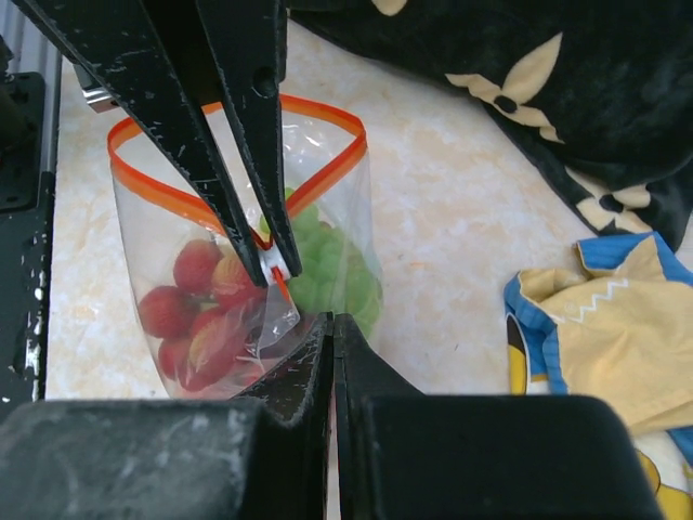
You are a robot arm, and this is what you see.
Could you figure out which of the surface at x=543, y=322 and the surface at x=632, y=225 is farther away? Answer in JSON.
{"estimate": "surface at x=632, y=225"}
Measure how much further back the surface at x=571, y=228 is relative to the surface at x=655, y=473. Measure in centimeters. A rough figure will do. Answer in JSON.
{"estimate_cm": 13}
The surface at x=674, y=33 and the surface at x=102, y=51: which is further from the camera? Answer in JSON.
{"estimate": "surface at x=674, y=33"}
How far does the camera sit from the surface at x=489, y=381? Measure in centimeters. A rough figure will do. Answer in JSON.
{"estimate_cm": 39}
